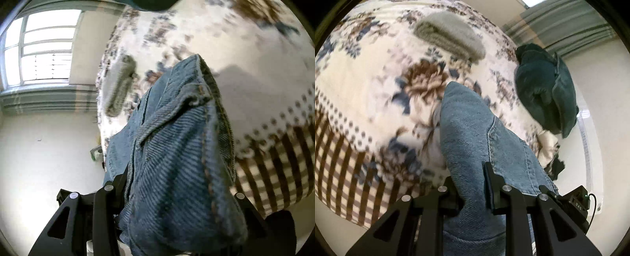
distance camera the spot at pixel x=531, y=92
Measure in millimetres. Digits only. -> 591
What's the distance to the spot at pixel x=516, y=96 from the camera position? Measure in millimetres. Digits only. -> 638
I'm wondering how far the spot at pixel x=502, y=47 is from the spot at pixel x=453, y=227. Measure in millimetres. Digits only. -> 1061
dist the spot at pixel x=389, y=51 to the spot at pixel x=516, y=96? Measure in millimetres. Digits only. -> 646
At what distance from the camera does the spot at pixel x=411, y=124 appear? Measure in millimetres. Digits only. -> 250
Straight-line distance, the spot at pixel x=560, y=88 to the spot at pixel x=411, y=124? Measure in millimetres. Digits only. -> 754
From the camera, how far is the spot at pixel x=502, y=47? Measure in millimetres. Digits only. -> 761
